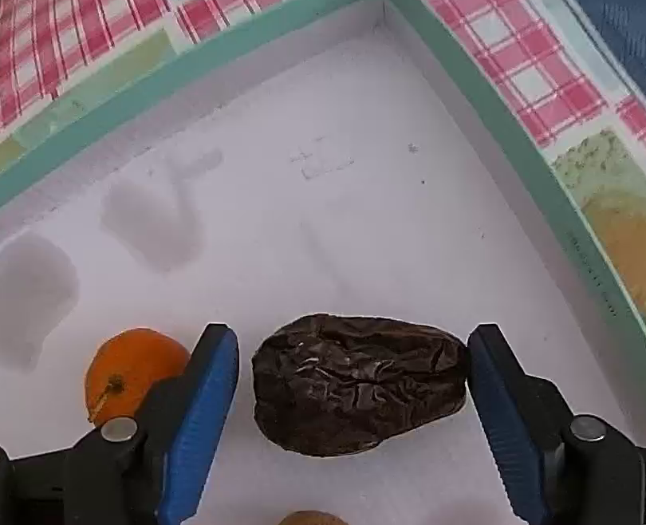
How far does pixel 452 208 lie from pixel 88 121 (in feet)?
0.371

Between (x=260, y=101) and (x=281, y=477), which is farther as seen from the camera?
(x=260, y=101)

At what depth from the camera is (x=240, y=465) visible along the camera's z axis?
0.432 feet

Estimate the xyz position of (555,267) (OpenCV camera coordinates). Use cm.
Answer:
(6.3, 0.3, 12.3)

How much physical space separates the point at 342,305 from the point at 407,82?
0.072 meters

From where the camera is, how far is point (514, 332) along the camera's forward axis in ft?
0.417

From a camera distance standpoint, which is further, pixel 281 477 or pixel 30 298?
pixel 30 298

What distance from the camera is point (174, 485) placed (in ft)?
0.231

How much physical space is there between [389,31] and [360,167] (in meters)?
0.049

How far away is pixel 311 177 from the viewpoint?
144 millimetres

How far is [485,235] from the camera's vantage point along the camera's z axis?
13.3 centimetres

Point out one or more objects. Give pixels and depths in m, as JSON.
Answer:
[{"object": "larger dark wrinkled fruit", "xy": [360, 396], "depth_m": 0.097}]

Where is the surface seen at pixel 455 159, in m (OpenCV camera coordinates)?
(0.039, -0.030, 0.138)

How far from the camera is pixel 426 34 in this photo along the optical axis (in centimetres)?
12.8

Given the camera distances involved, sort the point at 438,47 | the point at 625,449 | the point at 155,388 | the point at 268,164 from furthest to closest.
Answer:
the point at 268,164, the point at 438,47, the point at 155,388, the point at 625,449

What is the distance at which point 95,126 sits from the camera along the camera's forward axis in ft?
0.449

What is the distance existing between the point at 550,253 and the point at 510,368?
0.152 feet

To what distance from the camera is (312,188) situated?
0.143 metres
